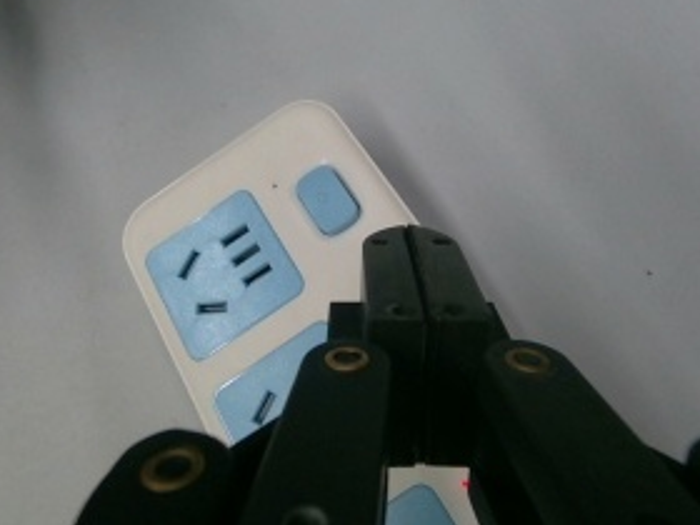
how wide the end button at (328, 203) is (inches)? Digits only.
0.5
